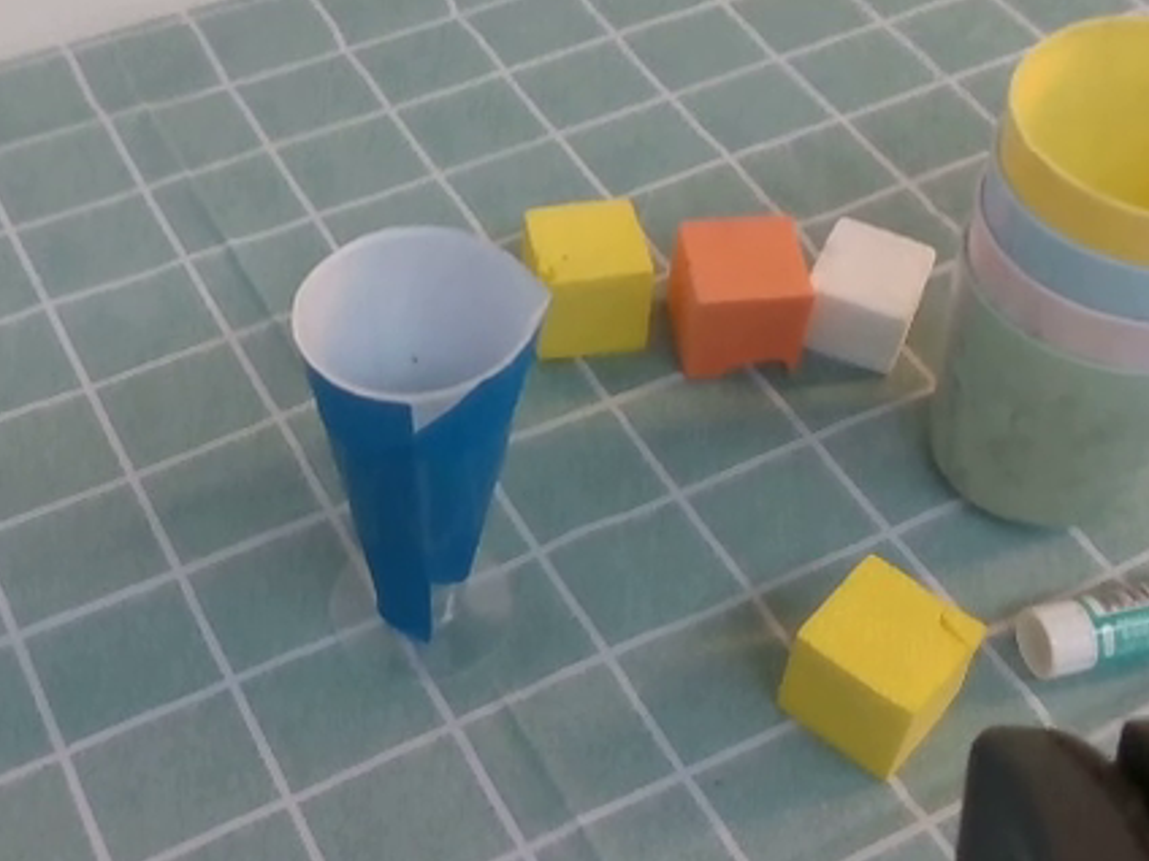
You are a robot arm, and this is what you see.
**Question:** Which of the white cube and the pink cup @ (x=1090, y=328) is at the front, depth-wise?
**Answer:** pink cup

